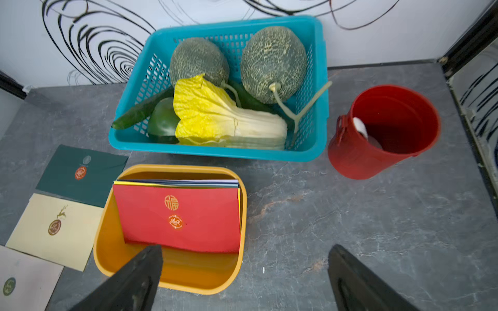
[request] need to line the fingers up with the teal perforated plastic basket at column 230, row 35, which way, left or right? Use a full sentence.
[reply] Aligning the TCP with the teal perforated plastic basket at column 230, row 35 requires a shift to the left.
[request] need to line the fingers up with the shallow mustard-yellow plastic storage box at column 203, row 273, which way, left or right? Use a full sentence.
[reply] Aligning the TCP with the shallow mustard-yellow plastic storage box at column 203, row 273 requires a shift to the left.
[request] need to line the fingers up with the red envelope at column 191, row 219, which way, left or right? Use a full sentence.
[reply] Aligning the TCP with the red envelope at column 191, row 219 requires a shift to the left.
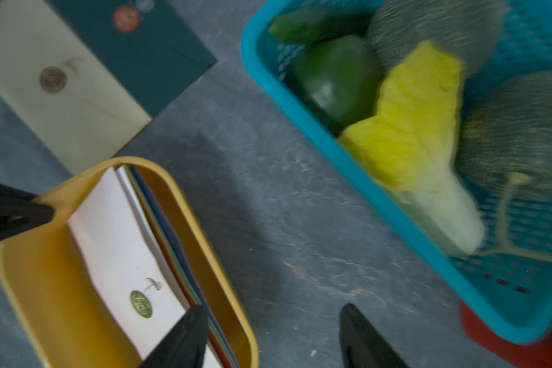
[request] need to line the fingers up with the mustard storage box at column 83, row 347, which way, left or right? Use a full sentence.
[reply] Aligning the TCP with the mustard storage box at column 83, row 347 requires a shift to the left.
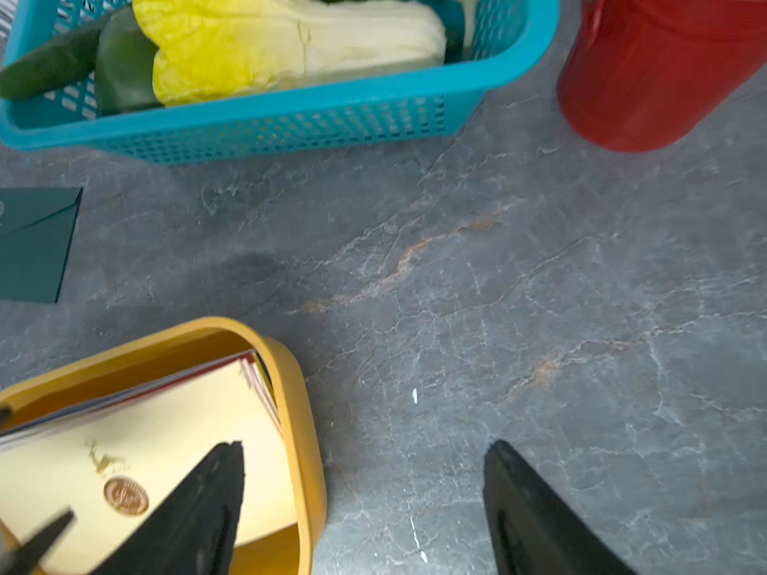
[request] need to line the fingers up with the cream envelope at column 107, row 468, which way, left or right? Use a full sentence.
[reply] Aligning the TCP with the cream envelope at column 107, row 468 requires a shift to the left.
